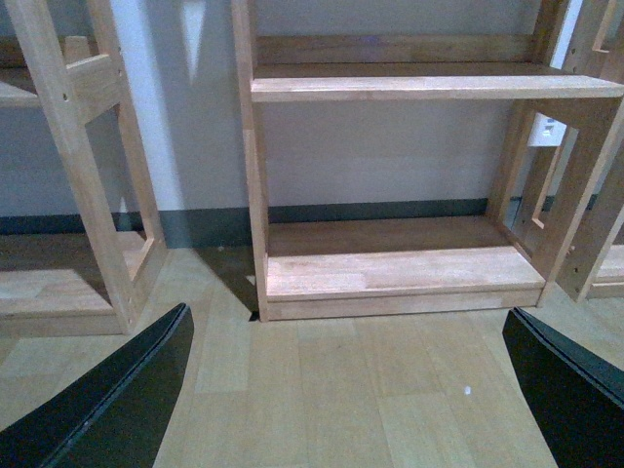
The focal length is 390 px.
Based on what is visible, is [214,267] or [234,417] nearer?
[234,417]

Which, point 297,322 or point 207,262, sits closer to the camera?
point 297,322

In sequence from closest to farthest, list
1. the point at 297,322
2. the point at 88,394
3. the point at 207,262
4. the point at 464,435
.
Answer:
the point at 88,394 < the point at 464,435 < the point at 297,322 < the point at 207,262

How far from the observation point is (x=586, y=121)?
68.6 cm

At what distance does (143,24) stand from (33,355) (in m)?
0.677

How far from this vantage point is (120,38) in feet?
2.510

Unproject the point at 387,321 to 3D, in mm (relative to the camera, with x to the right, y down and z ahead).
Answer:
(161, 173, 823)

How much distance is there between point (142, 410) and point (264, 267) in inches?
27.38

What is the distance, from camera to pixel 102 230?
66.9 cm

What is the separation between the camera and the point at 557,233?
0.774m

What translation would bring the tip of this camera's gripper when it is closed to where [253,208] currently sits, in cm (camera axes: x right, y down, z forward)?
(-11.1, -7.6, 58.1)

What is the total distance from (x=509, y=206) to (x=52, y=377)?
3.632 ft

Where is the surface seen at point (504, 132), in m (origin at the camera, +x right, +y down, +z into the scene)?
(0.473, -0.264, 0.948)

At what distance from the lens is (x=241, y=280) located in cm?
93.9

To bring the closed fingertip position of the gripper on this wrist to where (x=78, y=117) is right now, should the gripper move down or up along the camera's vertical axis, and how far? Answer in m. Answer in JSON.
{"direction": "up", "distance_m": 0.208}

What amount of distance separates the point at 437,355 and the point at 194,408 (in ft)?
1.474

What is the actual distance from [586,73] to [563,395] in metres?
0.826

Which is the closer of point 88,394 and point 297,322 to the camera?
point 88,394

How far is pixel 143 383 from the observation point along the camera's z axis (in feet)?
0.245

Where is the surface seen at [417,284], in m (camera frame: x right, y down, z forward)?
(0.224, 0.094, 0.822)

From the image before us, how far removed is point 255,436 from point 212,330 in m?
0.259

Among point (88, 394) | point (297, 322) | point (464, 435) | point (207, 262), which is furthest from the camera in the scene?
point (207, 262)

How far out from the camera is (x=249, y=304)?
0.866 m

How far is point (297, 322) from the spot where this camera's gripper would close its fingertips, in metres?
0.733

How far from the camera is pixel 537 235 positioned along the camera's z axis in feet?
3.095

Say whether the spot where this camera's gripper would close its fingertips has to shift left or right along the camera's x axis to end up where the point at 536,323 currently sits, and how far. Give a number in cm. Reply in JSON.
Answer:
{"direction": "right", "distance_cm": 4.4}

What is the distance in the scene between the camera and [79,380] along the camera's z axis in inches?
2.71
